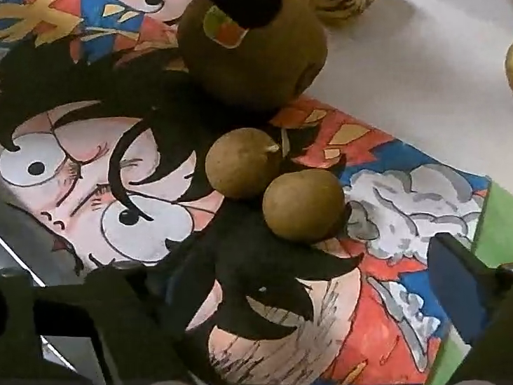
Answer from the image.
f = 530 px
Is the small brown fruit at column 303, row 205 narrow enough to fit in the gripper, which opens to 2.3 inches? Answer yes or no.
=> Yes.
What camera-frame translation would place the small brown fruit at column 303, row 205 exactly where the kiwi at column 260, row 69 is (left/right, up/down, forward/back)?
=> Left: 0.7 inches, up: 1.9 inches and forward: 1.1 inches.
